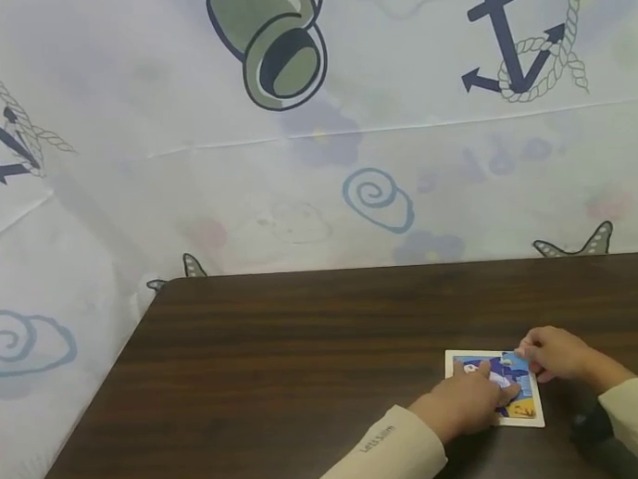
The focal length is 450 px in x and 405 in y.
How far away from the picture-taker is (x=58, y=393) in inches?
23.85

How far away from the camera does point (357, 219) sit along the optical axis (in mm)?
697

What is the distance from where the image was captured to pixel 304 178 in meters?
0.663

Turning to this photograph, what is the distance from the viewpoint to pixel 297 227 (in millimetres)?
728

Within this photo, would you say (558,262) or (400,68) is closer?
(400,68)

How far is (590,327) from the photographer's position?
56.1cm

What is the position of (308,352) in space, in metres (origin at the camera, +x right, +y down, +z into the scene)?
(-0.014, 0.173, 0.614)

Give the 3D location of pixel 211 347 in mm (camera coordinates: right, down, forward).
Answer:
(-155, 175, 665)

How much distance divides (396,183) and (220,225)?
0.301 metres

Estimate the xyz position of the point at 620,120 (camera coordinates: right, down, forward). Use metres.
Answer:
(0.386, -0.170, 0.540)

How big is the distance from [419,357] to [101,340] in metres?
0.456

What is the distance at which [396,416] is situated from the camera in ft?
1.250

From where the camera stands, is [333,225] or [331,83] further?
[333,225]

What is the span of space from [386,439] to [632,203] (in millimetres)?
536

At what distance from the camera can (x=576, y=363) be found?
0.422 meters

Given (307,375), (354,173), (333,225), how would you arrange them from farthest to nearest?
(333,225) → (354,173) → (307,375)

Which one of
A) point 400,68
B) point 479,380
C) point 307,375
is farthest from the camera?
point 307,375

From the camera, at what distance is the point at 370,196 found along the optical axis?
2.188 feet

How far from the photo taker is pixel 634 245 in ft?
2.167

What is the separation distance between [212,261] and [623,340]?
65.1cm

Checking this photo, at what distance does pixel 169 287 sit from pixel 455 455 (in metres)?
0.570

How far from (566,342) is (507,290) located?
0.213 meters

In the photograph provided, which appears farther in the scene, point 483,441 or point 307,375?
point 307,375
